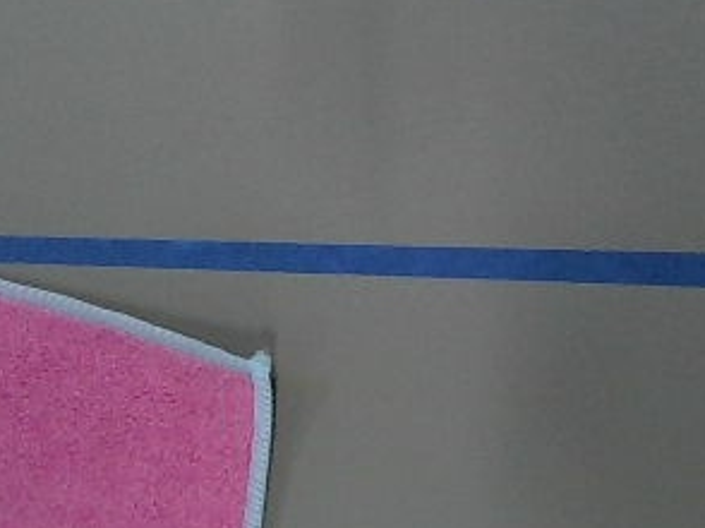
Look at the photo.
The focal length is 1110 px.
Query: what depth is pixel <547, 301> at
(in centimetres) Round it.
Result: I'd say 34cm.
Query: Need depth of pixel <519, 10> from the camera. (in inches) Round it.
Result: Its depth is about 13in.
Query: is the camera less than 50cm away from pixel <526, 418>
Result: Yes
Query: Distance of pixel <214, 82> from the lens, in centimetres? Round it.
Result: Maybe 38cm.
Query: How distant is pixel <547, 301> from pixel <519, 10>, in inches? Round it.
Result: ~4in
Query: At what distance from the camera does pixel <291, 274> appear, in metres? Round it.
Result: It's roughly 0.37m from the lens.
